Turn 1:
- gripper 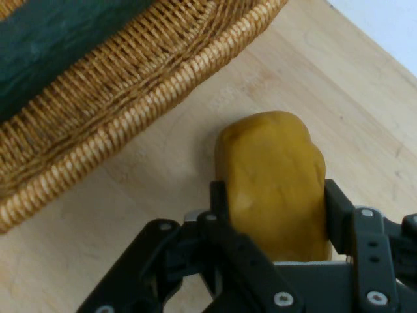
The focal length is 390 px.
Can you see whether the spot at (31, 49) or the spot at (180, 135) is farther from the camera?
The spot at (180, 135)
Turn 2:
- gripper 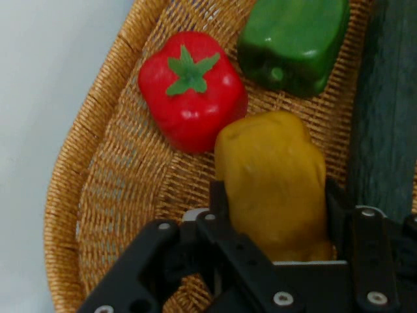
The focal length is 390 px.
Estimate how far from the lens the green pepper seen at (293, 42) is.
0.230 m
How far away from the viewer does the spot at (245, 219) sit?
0.170 m
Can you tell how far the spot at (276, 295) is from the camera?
0.095 m
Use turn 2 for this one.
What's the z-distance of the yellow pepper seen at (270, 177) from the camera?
0.171 m
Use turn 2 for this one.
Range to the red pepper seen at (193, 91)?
0.238 m
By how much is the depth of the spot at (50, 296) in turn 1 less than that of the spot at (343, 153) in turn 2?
0.062 m
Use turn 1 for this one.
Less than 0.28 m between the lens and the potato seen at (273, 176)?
Yes
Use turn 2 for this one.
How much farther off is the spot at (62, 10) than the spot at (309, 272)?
0.268 m
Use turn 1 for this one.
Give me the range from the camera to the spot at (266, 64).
0.262 m
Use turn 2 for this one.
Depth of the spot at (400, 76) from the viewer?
0.227 m
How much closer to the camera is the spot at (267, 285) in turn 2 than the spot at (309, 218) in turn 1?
0.072 m
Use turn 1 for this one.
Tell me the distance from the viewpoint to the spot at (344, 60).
0.267 m
